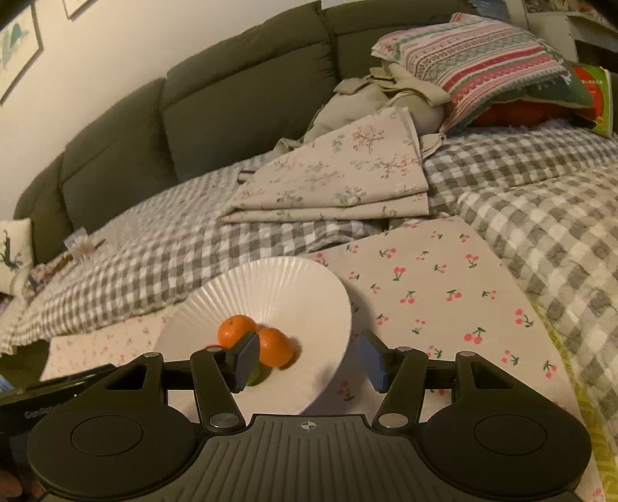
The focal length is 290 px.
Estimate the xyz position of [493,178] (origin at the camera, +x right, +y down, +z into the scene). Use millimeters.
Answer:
(254, -122, 328)

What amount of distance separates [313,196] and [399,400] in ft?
1.107

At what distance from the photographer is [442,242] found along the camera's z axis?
0.279 metres

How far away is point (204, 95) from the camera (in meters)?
0.741

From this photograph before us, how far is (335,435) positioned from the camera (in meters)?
0.053

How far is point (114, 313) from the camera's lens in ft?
1.348

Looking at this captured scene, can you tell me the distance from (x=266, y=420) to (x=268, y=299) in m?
0.258

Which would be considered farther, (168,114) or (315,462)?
(168,114)

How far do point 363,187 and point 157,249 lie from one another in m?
0.343

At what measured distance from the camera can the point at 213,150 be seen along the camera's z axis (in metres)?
0.784

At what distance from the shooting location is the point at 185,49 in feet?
2.623

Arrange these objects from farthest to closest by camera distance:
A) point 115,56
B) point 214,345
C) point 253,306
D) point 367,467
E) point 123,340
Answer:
point 115,56
point 123,340
point 253,306
point 214,345
point 367,467

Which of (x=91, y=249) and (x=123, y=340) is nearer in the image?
(x=123, y=340)

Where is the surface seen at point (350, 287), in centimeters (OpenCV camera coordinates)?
(4.3, 2.2, 30.0)

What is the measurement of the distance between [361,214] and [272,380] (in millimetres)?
223

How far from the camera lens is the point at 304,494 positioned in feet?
0.122

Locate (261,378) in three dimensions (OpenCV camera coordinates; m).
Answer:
(-0.045, 0.102, 0.249)

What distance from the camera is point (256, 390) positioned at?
23.9cm

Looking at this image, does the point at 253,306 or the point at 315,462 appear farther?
the point at 253,306

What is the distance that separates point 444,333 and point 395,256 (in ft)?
0.360

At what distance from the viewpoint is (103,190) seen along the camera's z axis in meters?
0.849

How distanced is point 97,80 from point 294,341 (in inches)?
54.93

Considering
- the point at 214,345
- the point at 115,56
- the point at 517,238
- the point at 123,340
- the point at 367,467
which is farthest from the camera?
the point at 115,56
